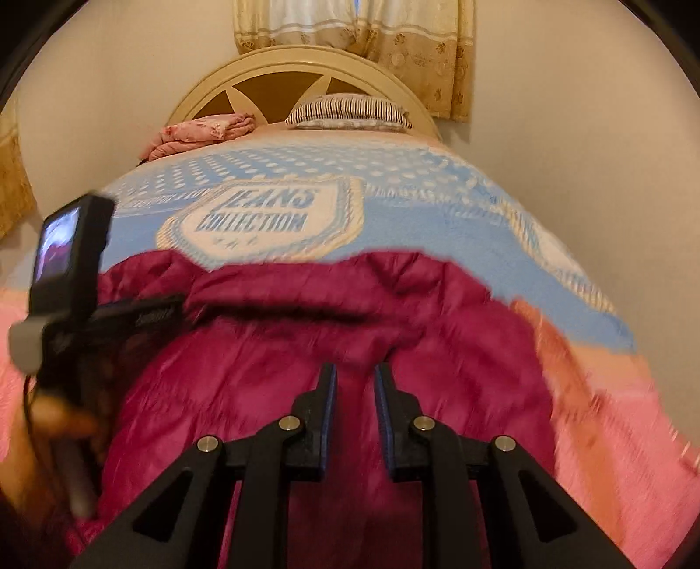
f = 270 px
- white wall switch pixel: Can't see any white wall switch.
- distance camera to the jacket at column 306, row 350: 17.9 centimeters.
